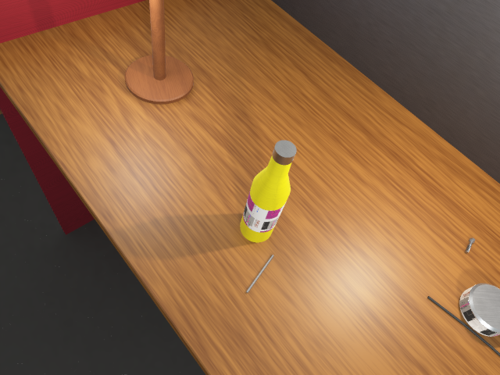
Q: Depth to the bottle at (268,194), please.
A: I'd say 57.8cm.
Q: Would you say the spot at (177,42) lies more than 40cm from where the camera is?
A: Yes.
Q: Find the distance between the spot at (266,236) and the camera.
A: The spot at (266,236) sits about 68.9cm away.
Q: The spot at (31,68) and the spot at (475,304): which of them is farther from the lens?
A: The spot at (31,68) lies farther out.
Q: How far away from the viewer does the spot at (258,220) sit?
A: The depth is 63.6cm.
